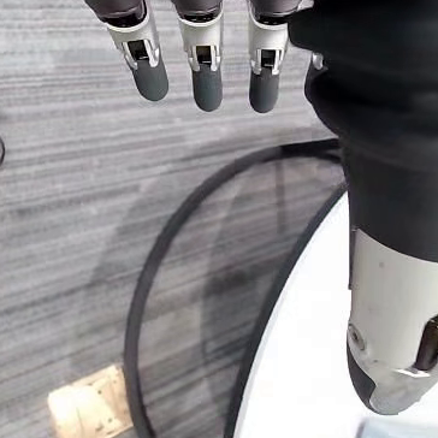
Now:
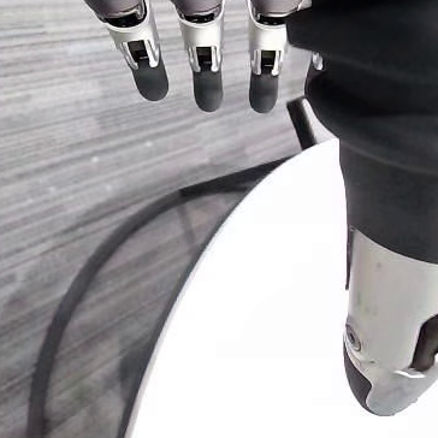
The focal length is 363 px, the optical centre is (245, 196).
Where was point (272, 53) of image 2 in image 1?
on the gripper
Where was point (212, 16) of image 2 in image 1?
on the gripper
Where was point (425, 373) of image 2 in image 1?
on the gripper
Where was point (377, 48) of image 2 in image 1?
on the gripper
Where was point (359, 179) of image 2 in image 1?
on the gripper
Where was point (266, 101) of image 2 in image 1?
on the gripper
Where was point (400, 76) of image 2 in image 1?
on the gripper
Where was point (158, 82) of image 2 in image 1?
on the gripper
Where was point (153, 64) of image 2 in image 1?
on the gripper
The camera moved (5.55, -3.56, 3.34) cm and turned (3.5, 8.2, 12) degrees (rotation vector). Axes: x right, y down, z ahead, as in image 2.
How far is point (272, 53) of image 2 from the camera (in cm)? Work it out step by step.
Same point in image 1: it moves with the camera, so can't triangulate
Depth ≈ 16.0 cm
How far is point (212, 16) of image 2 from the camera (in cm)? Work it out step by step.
Same point in image 1: it moves with the camera, so can't triangulate
Depth ≈ 15.2 cm
